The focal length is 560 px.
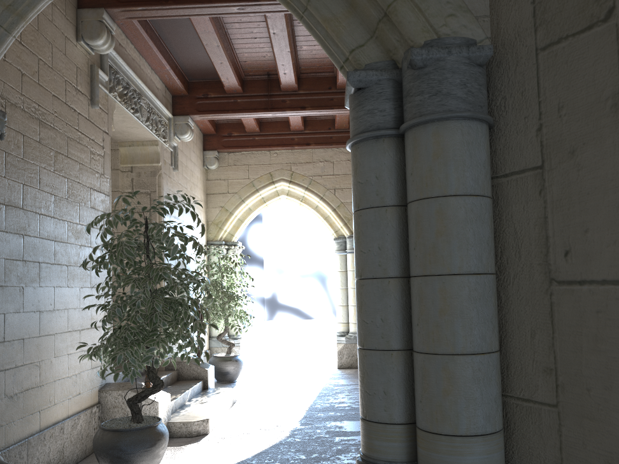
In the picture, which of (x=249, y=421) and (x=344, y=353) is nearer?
(x=249, y=421)

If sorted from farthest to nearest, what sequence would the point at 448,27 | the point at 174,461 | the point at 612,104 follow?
the point at 174,461 → the point at 448,27 → the point at 612,104

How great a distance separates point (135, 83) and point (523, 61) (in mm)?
3906

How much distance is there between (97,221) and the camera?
3.24 m

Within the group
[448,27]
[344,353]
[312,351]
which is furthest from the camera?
[312,351]

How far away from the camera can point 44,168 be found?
10.7 feet

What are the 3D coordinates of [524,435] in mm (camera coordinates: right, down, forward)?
(641, 605, 1650)

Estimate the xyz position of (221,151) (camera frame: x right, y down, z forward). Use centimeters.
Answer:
(-118, -107, 764)

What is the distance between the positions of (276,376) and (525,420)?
17.8 ft

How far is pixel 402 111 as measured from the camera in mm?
1869

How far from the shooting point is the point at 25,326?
296cm

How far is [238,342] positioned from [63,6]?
4855 mm

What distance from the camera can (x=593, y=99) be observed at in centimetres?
149

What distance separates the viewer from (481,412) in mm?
1598

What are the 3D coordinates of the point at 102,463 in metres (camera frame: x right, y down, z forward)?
(-1.10, 1.23, 2.95)

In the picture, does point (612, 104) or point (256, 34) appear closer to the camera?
point (612, 104)

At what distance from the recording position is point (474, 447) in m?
1.58

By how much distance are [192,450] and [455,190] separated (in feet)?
9.18

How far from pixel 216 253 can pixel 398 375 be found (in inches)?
210

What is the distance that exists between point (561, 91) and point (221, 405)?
3.77m

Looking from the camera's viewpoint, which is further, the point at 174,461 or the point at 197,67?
the point at 197,67

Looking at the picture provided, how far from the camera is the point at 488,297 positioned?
165cm

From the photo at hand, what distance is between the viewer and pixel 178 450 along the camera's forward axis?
3663 mm
